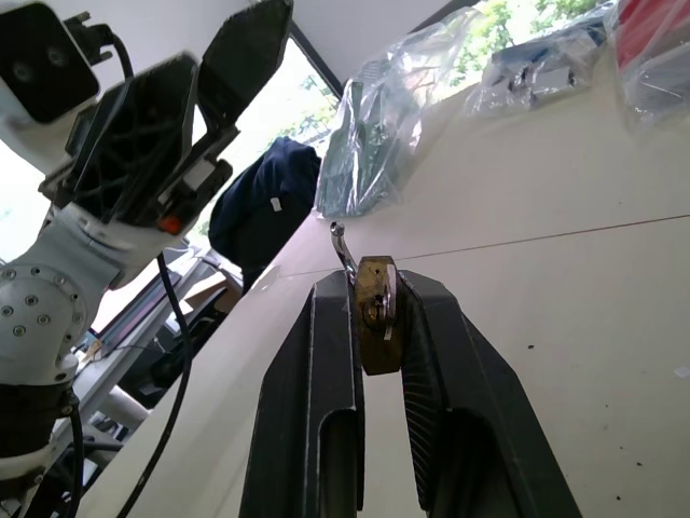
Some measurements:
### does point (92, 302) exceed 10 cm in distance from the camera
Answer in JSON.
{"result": true}

